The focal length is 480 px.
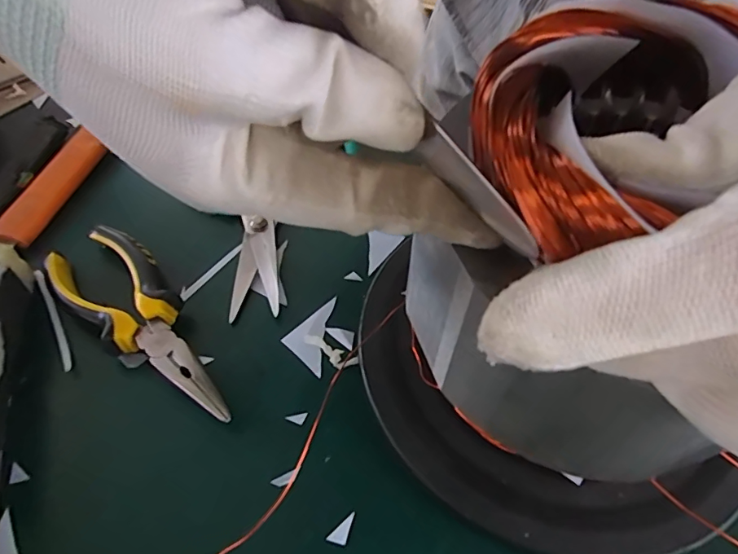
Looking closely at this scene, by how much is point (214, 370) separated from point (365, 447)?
0.289 ft

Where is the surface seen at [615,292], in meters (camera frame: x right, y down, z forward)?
(0.041, 0.003, 0.081)

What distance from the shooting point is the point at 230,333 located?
26.4 cm

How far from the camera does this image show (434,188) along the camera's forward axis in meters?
0.136

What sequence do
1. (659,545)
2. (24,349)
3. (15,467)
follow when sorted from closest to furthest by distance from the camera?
(659,545)
(15,467)
(24,349)

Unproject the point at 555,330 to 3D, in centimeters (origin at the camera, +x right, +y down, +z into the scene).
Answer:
(3.4, 1.0, 8.7)

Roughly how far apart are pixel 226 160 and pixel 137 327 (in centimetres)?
15.1

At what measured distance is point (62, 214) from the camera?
324 millimetres

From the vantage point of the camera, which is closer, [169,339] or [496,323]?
[496,323]

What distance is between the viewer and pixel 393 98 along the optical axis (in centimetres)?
12.5

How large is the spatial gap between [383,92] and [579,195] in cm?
5.9

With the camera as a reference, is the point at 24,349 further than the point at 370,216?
Yes

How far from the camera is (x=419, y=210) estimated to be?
0.136m

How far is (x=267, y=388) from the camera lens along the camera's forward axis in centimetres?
24.6

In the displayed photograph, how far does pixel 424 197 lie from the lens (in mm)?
135

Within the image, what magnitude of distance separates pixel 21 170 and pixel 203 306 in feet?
0.616

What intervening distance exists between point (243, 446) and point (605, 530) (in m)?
0.161

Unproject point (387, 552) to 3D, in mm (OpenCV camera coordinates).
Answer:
(8, 116, 202)

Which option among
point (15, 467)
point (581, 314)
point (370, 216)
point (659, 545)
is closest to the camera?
point (581, 314)

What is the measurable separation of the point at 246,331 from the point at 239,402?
40 mm

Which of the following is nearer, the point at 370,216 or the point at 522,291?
the point at 522,291

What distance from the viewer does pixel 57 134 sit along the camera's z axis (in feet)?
1.200

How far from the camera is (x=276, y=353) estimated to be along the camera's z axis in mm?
255
